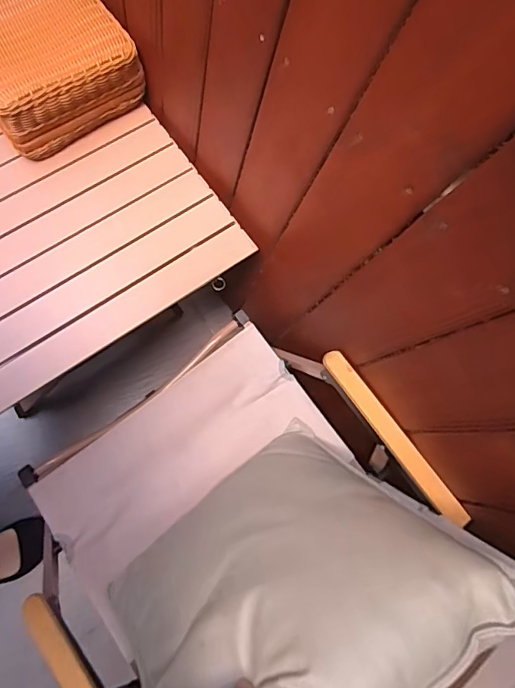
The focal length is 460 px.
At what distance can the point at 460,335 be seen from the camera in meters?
0.504

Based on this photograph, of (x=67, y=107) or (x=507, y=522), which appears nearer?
(x=67, y=107)

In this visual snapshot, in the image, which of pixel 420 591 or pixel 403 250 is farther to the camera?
pixel 420 591

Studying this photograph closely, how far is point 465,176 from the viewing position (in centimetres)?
37.2

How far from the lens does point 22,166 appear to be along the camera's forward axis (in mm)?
668

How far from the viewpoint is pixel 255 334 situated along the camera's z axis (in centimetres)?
87.6

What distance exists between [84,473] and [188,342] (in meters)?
0.427

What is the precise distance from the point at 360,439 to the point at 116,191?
25.61 inches

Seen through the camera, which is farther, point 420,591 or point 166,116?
point 166,116

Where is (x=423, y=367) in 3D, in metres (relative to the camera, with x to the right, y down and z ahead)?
(0.185, 0.015, 0.603)

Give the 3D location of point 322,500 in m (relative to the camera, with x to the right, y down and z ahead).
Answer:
(0.073, 0.188, 0.679)

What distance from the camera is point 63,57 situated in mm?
578

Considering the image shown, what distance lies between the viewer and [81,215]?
669 mm

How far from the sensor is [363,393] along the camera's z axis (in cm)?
75.9

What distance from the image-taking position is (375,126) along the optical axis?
0.401 m

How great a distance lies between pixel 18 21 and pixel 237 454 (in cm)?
81.3

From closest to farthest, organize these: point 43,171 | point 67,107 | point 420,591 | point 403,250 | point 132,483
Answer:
point 403,250, point 420,591, point 67,107, point 43,171, point 132,483

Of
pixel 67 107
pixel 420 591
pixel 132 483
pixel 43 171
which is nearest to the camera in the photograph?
pixel 420 591

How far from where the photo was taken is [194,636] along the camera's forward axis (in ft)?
2.022

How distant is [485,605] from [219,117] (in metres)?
0.620

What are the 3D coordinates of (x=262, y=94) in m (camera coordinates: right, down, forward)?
(0.006, -0.282, 0.480)

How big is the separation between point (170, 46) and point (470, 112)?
452 mm

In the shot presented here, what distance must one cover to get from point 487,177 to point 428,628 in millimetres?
418
